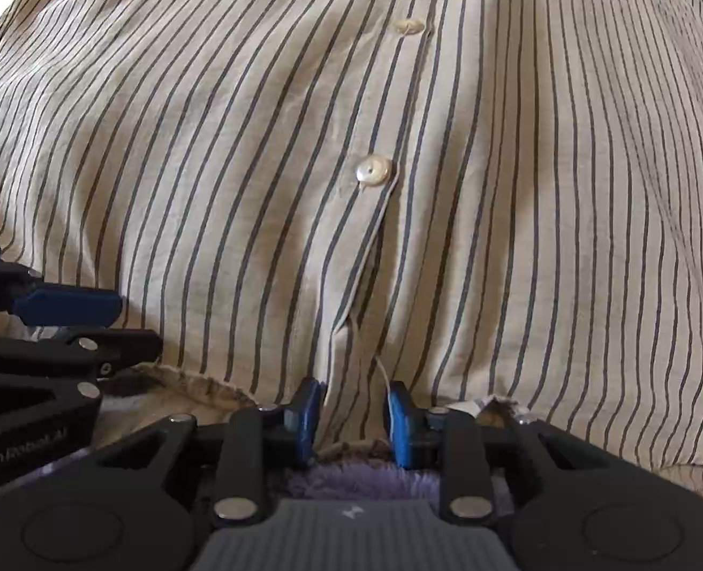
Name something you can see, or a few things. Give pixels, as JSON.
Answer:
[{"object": "loose thread", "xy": [381, 370]}]

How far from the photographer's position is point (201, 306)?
153 millimetres

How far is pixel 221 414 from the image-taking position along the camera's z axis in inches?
5.85

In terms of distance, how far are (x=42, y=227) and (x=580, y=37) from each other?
347mm

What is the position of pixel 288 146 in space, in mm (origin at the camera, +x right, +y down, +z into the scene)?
(-28, -61, 165)

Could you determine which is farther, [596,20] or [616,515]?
[596,20]

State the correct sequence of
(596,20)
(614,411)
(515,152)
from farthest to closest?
(596,20), (515,152), (614,411)

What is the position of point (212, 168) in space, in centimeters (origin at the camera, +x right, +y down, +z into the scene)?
(-6.0, -5.1, 16.1)

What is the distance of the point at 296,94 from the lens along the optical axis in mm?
171

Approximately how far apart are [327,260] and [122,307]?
0.309ft

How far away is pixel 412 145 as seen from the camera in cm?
16.4

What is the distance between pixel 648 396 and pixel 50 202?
1.022 feet

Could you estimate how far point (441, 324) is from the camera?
153mm

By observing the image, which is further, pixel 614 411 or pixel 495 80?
pixel 495 80

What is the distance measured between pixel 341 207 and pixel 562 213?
0.102 metres

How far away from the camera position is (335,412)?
0.129 metres

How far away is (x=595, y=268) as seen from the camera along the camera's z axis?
16.1cm

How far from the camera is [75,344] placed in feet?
0.370
